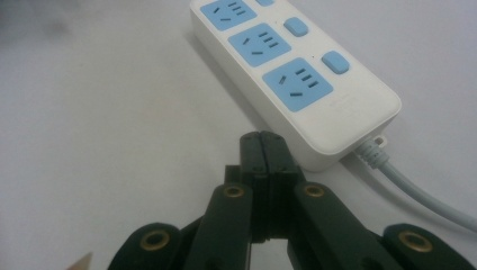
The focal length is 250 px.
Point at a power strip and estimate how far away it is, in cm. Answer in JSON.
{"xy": [323, 102], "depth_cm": 14.9}
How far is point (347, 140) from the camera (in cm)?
13.7
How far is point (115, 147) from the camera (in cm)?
16.6
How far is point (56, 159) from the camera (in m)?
0.162
